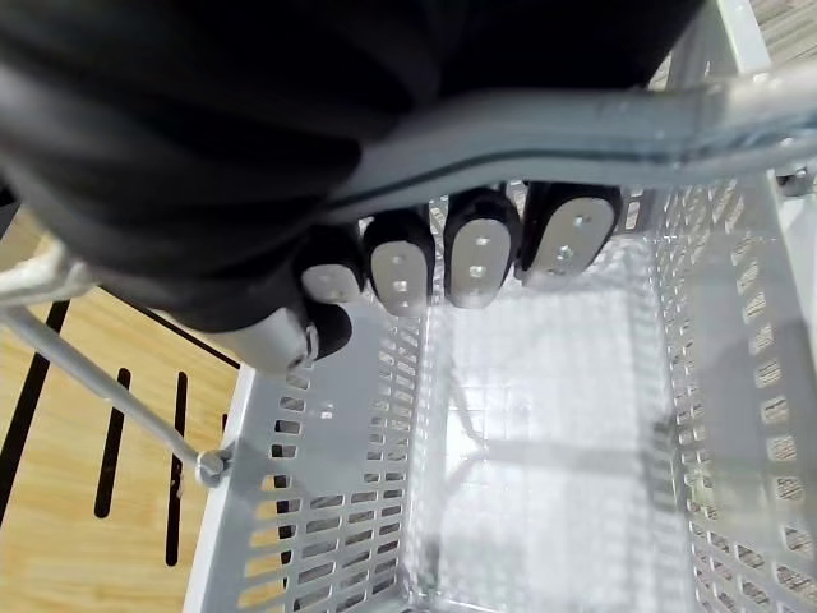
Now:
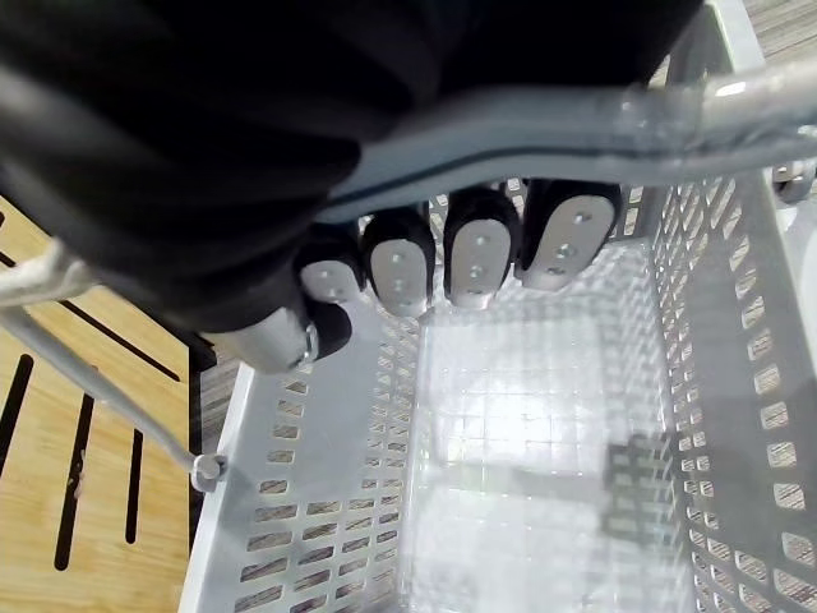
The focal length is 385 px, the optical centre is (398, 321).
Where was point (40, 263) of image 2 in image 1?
on the gripper
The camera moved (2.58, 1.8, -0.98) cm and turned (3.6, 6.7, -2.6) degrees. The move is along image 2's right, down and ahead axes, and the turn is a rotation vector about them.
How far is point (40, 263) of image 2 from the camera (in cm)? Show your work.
In image 1: it moves with the camera, so can't triangulate
Depth: about 7.3 cm
